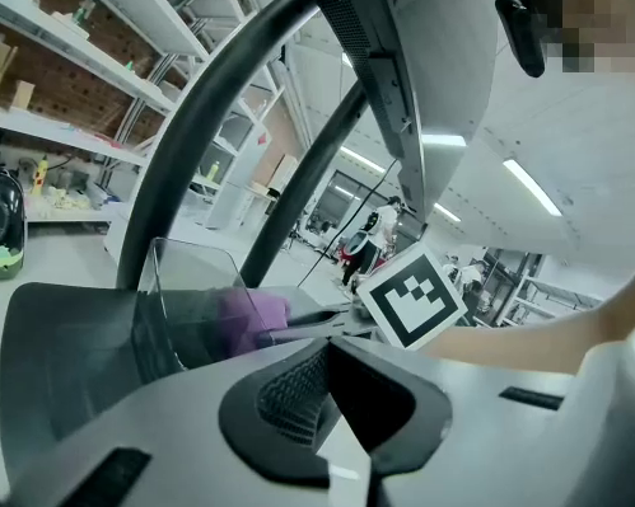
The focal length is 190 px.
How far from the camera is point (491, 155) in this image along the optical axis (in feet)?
6.220

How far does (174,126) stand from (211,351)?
0.206m

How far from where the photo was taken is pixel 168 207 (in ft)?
0.573

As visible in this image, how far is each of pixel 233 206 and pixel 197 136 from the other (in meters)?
2.832

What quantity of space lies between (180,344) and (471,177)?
158.36 inches

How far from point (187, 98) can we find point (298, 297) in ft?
1.284

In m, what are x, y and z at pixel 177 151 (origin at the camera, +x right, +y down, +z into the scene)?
(-0.140, -0.100, 0.153)

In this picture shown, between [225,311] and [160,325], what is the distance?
43 mm

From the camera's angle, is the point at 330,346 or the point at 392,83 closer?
the point at 330,346

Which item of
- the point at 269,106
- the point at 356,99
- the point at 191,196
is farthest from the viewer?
the point at 269,106

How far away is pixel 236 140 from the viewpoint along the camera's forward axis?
2.006m

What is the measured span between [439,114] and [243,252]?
1.154m

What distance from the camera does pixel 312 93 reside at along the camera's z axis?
304.5 cm

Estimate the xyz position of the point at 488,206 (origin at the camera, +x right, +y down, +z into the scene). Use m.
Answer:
(3.514, -0.946, 3.081)

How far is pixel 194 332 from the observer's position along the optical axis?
0.094 meters

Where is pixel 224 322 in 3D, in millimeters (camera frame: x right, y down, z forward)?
(-61, 45, 116)

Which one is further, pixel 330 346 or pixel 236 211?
pixel 236 211

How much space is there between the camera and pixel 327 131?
0.315 meters

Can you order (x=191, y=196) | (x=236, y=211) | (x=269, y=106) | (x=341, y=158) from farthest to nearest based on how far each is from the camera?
(x=341, y=158), (x=236, y=211), (x=269, y=106), (x=191, y=196)

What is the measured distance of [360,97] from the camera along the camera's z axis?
0.981 feet

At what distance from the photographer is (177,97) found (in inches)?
46.34

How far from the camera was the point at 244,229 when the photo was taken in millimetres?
3570
